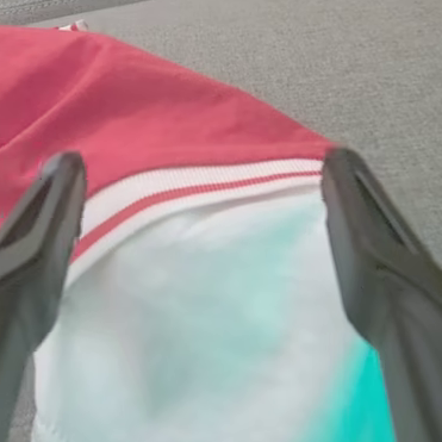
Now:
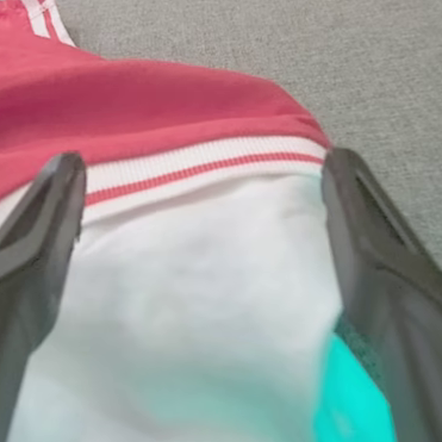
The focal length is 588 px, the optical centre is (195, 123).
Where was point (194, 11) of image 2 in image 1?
[219, 52]
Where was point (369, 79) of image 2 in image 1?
[381, 120]
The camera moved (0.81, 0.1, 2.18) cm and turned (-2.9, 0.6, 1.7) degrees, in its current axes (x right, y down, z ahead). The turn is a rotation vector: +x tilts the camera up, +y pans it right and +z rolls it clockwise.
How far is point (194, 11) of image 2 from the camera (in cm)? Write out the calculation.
In image 1: (219, 52)
Lens distortion: small
Corrected for the turn = (219, 52) rotated by (2.9, -0.6, -1.7) degrees = (210, 21)
Parallax in x = 210 - 194 = 16 px
Pixels from centre = 210 - 195 = 15 px
Depth = (focal length × move right - pixels from centre × move ahead) / parallax = (588 × 0.81 - 15 × 2.18) / 16 = (476.28 - 32.7) / 16 = 443.58 / 16 = 27.7 cm
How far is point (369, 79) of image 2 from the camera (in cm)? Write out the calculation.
In image 1: (381, 120)
Lens distortion: small
Corrected for the turn = (381, 120) rotated by (2.9, -0.6, -1.7) degrees = (374, 85)
Parallax in y = 85 - 79 = 6 px, too small to triangulate
Depth ≈ 21.5 cm
